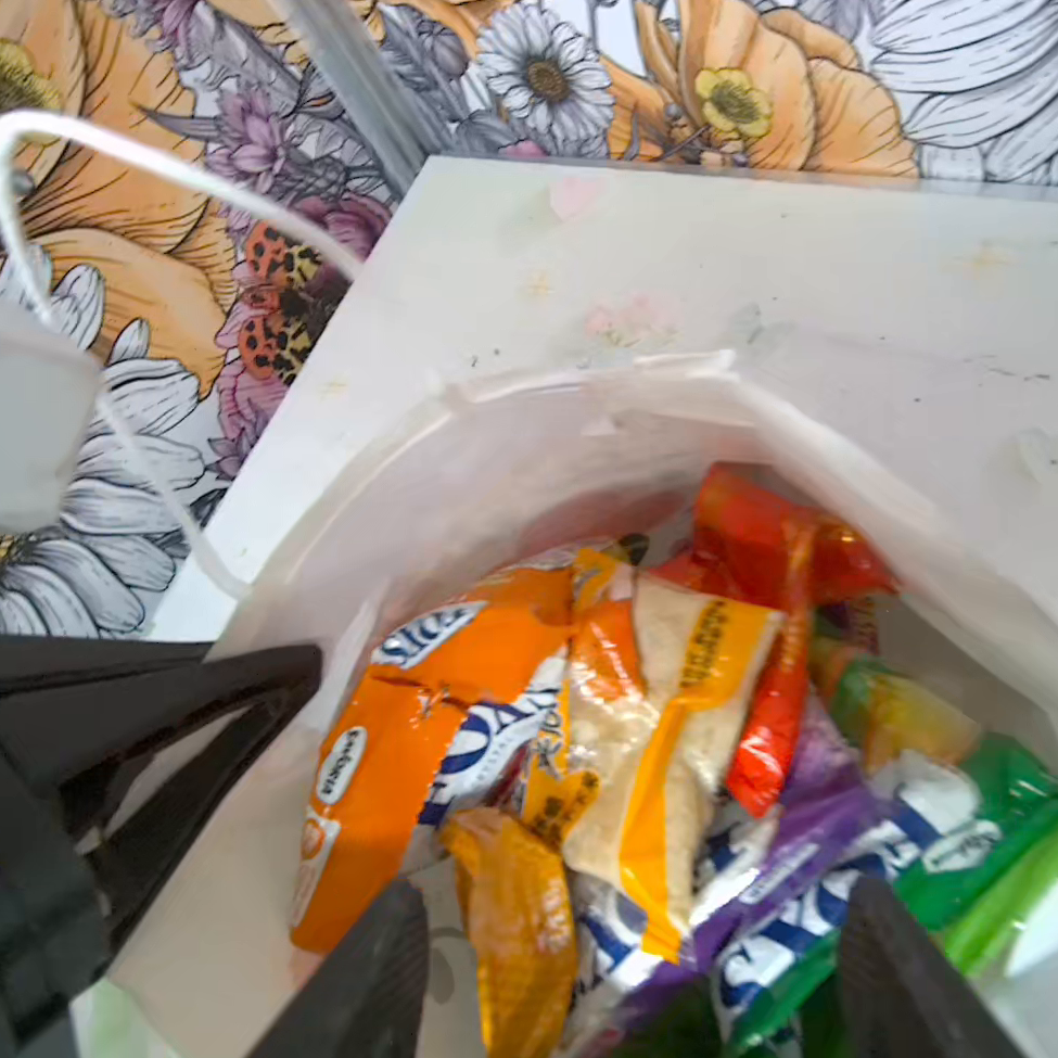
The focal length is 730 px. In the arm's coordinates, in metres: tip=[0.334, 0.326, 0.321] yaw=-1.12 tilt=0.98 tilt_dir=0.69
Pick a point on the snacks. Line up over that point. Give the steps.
Snacks: at (626, 714)
Going straight down, the gripper lands at: (759, 908)
Gap right in the image ≈ -0.030 m
Gap up in the image ≈ 0.043 m
Image right, in the arm's axes = (cos(yaw), sin(yaw)) = (cos(-1.12), sin(-1.12)) = (0.436, -0.900)
Image up, in the arm's axes = (-sin(yaw), cos(yaw)) = (0.900, 0.436)
Move = gap right · image right + gap up · image up = -0.030 · (0.436, -0.900) + 0.043 · (0.900, 0.436) = (0.026, 0.046) m
Target = tip + move = (0.334, 0.326) + (0.026, 0.046) = (0.360, 0.372) m
Distance to move = √(0.026² + 0.046²) = 0.053 m
Already lined up (within 0.02 m)? 0.053 ≥ 0.02, so no
